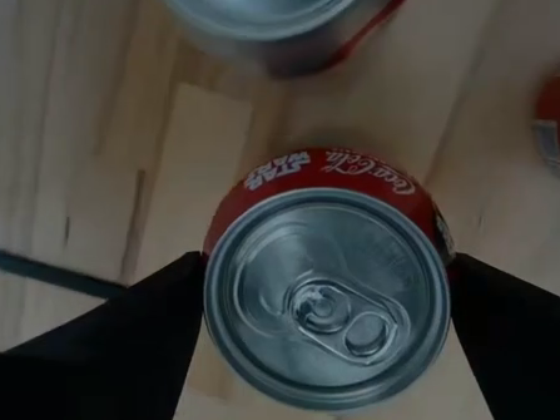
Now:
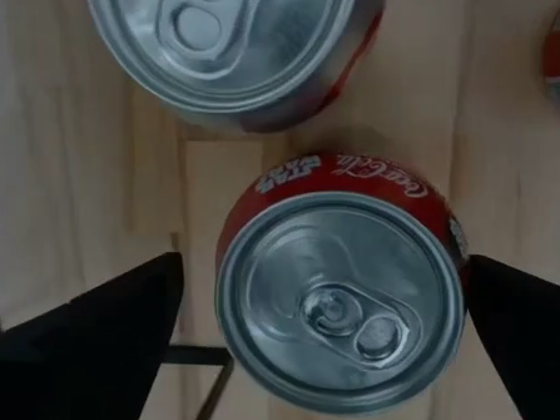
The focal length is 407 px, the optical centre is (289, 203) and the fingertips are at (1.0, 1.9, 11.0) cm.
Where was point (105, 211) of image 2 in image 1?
[77, 133]
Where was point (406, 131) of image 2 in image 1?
[394, 137]
